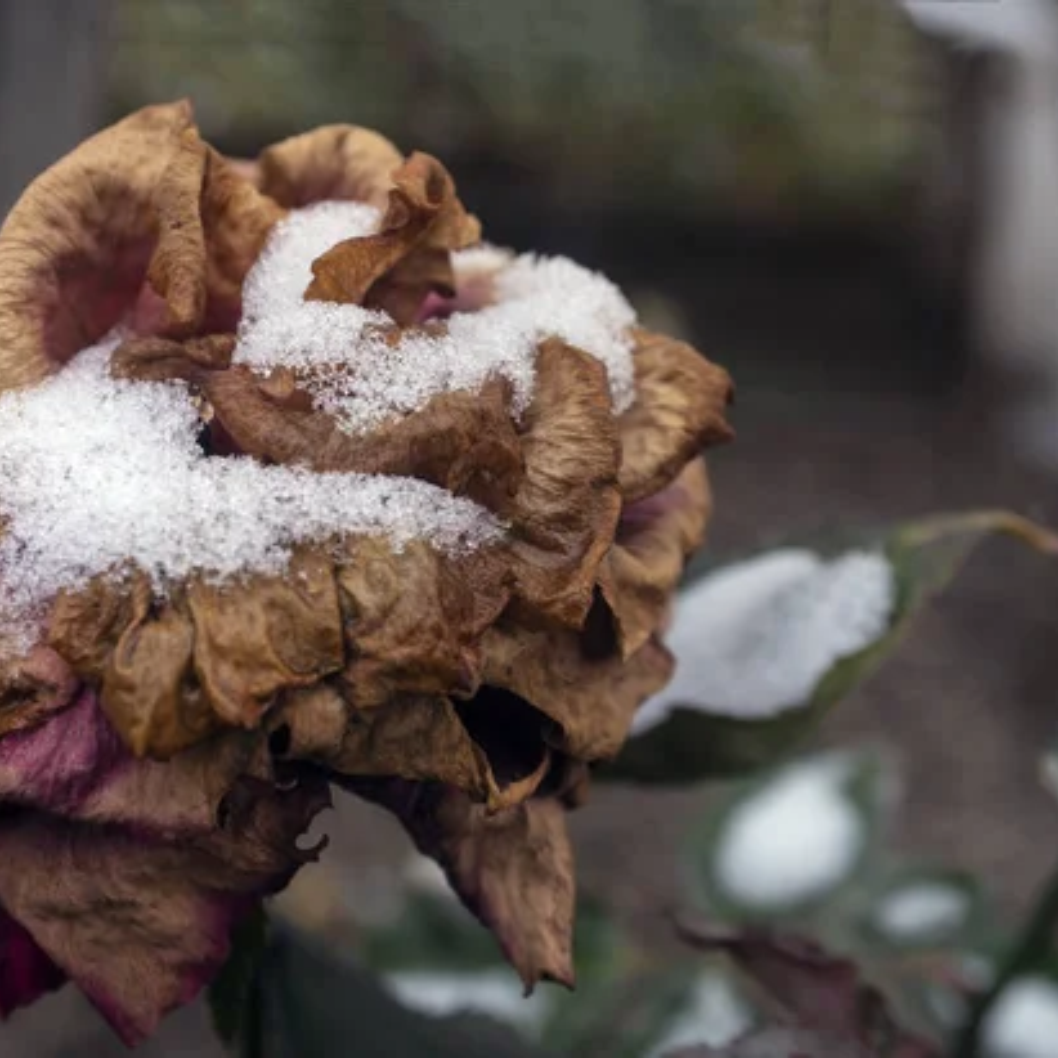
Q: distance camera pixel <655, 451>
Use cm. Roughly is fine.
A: 18 cm
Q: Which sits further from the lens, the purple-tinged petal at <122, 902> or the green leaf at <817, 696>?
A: The green leaf
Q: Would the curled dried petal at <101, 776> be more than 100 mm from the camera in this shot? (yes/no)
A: Yes
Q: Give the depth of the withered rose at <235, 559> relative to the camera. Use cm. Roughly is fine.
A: 16 cm
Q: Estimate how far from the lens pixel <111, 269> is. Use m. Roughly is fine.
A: 0.19 m
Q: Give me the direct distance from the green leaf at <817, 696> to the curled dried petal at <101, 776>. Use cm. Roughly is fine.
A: 8 cm
